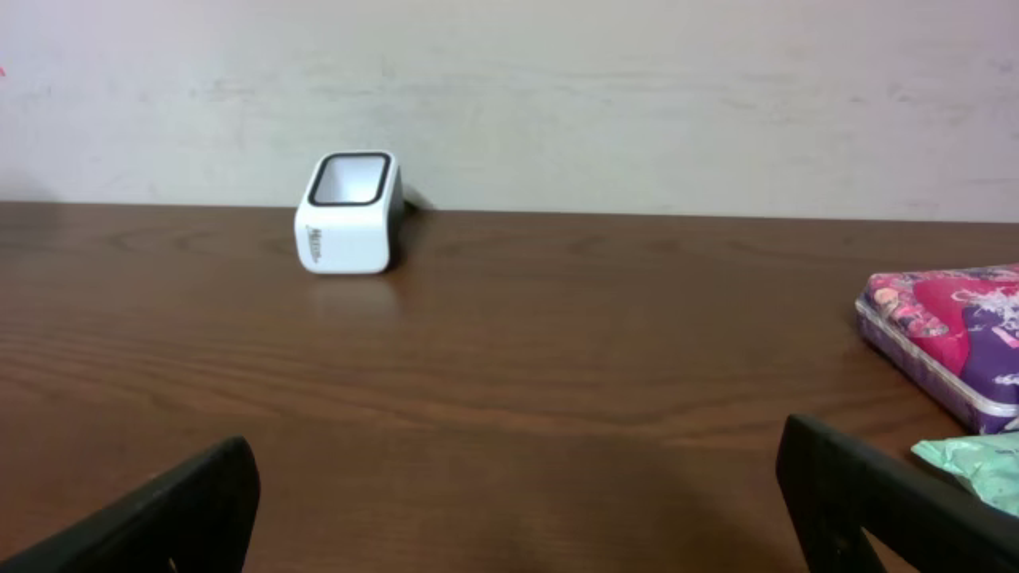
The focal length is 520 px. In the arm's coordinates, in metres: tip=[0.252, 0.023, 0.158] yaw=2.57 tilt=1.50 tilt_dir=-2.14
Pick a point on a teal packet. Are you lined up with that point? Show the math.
Teal packet: pixel (978, 459)
Where the gripper would land if lowered straight down: below the image
Error right in the image ~ 0.247 m
Error up in the image ~ 0.130 m
Image right, in the arm's axes = (cos(yaw), sin(yaw)) = (cos(2.57), sin(2.57)) = (-0.841, 0.541)
Image up, in the arm's axes = (-sin(yaw), cos(yaw)) = (-0.541, -0.841)
Move = error right * image right + error up * image up = 0.247 * (-0.841, 0.541) + 0.130 * (-0.541, -0.841) = (-0.278, 0.024) m
New position = tip + move = (0.252, 0.023) + (-0.278, 0.024) = (-0.026, 0.047) m
Distance to move = sqrt((-0.278)**2 + 0.024**2) = 0.279 m
Lined up (within 0.02 m)? 0.279 >= 0.02, so no
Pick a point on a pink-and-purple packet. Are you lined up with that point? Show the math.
Pink-and-purple packet: pixel (935, 315)
Where the gripper would land if lowered straight down: below the image
Error right in the image ~ 0.275 m
Error up in the image ~ 0.217 m
Image right, in the arm's axes = (cos(yaw), sin(yaw)) = (cos(2.57), sin(2.57)) = (-0.841, 0.541)
Image up, in the arm's axes = (-sin(yaw), cos(yaw)) = (-0.541, -0.841)
Move = error right * image right + error up * image up = 0.275 * (-0.841, 0.541) + 0.217 * (-0.541, -0.841) = (-0.349, -0.034) m
New position = tip + move = (0.252, 0.023) + (-0.349, -0.034) = (-0.097, -0.011) m
Distance to move = sqrt((-0.349)**2 + (-0.034)**2) = 0.351 m
Lined up (within 0.02 m)? 0.351 >= 0.02, so no
